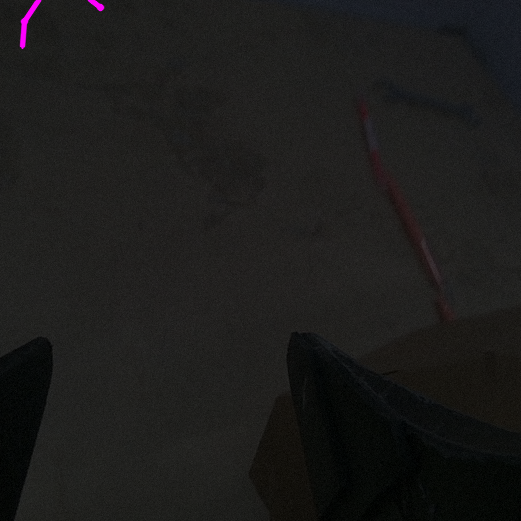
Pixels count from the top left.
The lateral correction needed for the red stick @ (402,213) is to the right.
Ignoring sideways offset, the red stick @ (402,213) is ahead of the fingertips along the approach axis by 10.7 inches.
